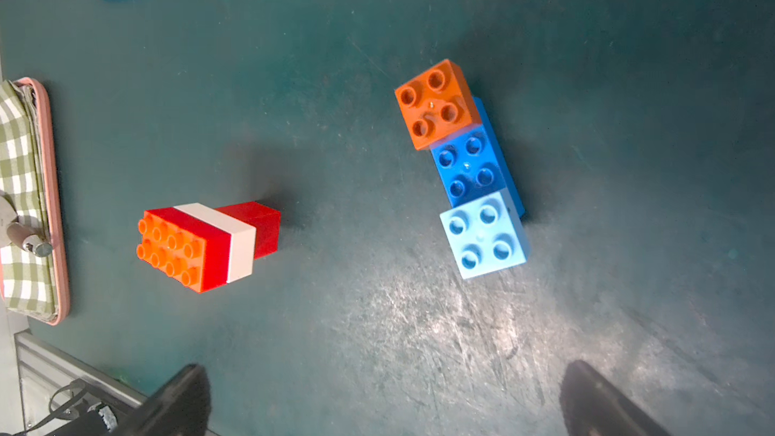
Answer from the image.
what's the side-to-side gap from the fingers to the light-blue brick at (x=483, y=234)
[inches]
2.0 to the right
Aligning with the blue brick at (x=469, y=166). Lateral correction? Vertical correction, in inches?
2.0 to the right, 0.4 up
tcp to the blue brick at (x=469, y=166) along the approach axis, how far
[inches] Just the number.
4.5
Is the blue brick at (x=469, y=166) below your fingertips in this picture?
no
